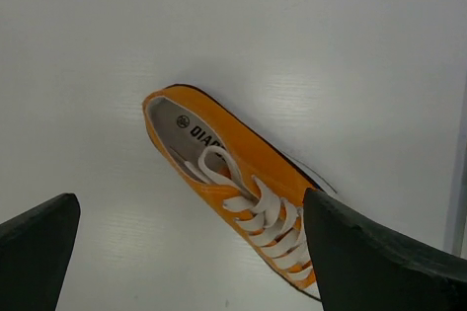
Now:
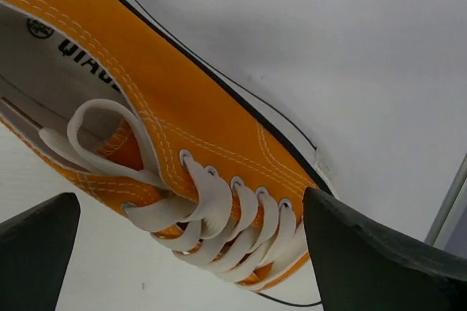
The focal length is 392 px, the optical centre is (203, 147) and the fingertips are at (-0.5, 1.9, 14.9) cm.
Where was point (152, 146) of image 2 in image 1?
[238, 169]
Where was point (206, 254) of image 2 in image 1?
[265, 237]
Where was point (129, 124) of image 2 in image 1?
[226, 160]
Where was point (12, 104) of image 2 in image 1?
[173, 149]
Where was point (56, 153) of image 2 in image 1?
[192, 172]
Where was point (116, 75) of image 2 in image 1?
[222, 137]
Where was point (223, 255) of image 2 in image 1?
[276, 243]
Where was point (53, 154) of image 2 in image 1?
[190, 173]
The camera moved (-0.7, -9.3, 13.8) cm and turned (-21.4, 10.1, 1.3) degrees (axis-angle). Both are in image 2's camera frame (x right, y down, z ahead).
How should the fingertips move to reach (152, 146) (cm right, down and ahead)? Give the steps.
Match in image 1: (238, 169)
Lens distortion: small
Corrected for the turn = (238, 169) rotated by (21.4, -10.1, -1.3) degrees = (167, 18)
Parallax in y = 18 - 146 = -128 px
Pixels from centre = 18 - 147 = -129 px
Depth = (focal length · move down - pixels from centre · move ahead) / parallax = (392 · (-9.3) - (-129) · 13.8) / (-128) = (-3645.6 - (-1780.2)) / (-128) = -1865.4 / (-128) = 14.6 cm
Right of the camera = (x - centre x) · depth / focal length = (152 - 203) · 14.6 / 392 = -1.9 cm
Down from the camera = (y - centre y) · depth / focal length = (146 - 147) · 14.6 / 392 = 0.0 cm
From the fingertips = (right, down, depth) - fingertips = (-1.9, 0.0, 14.6) - (-0.5, 1.9, 14.9) = (-1.4, -1.9, -0.3) cm
Between the fingers? maybe
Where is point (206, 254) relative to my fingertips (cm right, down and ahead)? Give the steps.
Match in image 1: (265, 237)
Lens distortion: small
Corrected for the turn = (265, 237) rotated by (21.4, -10.1, -1.3) degrees = (195, 87)
Parallax in y = 87 - 254 = -167 px
Pixels from centre = 87 - 147 = -60 px
Depth = (focal length · move down - pixels from centre · move ahead) / parallax = (392 · (-9.3) - (-60) · 13.8) / (-167) = (-3645.6 - (-828)) / (-167) = -2817.6 / (-167) = 16.9 cm
Right of the camera = (x - centre x) · depth / focal length = (206 - 203) · 16.9 / 392 = 0.1 cm
Down from the camera = (y - centre y) · depth / focal length = (254 - 147) · 16.9 / 392 = 4.6 cm
From the fingertips = (right, down, depth) - fingertips = (0.1, 4.6, 16.9) - (-0.5, 1.9, 14.9) = (0.6, 2.7, 2.0) cm
Between the fingers? no
